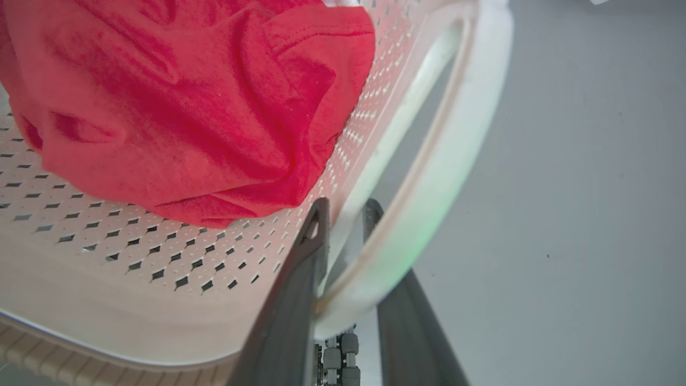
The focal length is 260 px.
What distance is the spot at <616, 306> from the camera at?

around 40.8 centimeters

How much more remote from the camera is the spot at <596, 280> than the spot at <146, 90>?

around 23.2 centimeters

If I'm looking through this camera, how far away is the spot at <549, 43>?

around 36.9 centimeters

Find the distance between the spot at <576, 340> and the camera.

around 42.1 centimeters

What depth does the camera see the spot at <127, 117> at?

around 16.8 centimeters

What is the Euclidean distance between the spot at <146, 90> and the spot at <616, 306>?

around 67.6 centimeters

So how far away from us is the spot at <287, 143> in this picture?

around 19.6 centimeters

